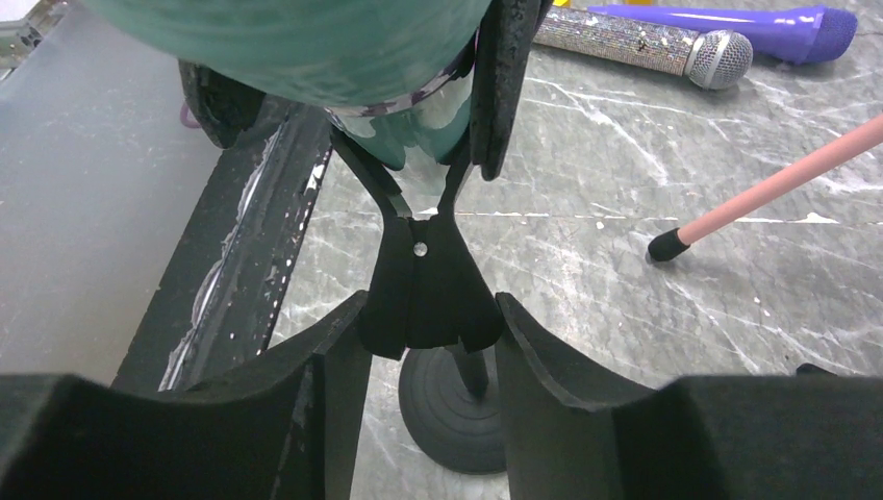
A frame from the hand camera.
How far in the gripper's pointing direction does the pink stand leg located at <851, 145> lie beyond the fingertips?

0.117m

In this image, is the glittery silver microphone less than 0.2m from the tips of the fingers? True or false?

False

Would you say the pink stand leg located at <851, 145> is left or right of the gripper?

Right

